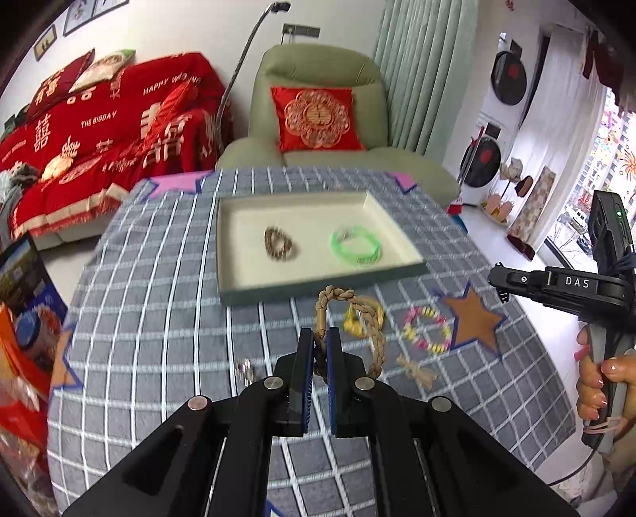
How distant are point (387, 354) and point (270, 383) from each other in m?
0.218

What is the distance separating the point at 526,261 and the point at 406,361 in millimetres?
2153

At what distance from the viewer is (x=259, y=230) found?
38.2 cm

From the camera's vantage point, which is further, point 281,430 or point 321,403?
point 321,403

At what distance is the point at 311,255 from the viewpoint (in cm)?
35.8

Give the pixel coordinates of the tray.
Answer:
[318,284]

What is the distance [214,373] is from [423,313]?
0.271 meters

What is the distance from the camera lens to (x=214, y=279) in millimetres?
303

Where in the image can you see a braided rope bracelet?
[378,341]

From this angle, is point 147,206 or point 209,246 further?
point 147,206

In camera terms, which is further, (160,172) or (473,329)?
(160,172)

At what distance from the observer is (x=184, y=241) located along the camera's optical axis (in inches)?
13.58

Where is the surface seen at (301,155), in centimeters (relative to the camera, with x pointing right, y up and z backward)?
(-8.0, 49.1, -95.0)

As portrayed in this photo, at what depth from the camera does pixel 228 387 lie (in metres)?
0.213

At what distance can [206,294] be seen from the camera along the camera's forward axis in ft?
0.933

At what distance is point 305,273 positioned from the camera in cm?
33.0

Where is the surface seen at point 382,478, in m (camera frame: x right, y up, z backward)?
(0.014, -0.046, -0.039)

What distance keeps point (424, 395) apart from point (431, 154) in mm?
1236

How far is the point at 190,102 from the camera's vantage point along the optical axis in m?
0.825

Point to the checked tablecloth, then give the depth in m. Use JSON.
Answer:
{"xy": [158, 318], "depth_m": 0.248}
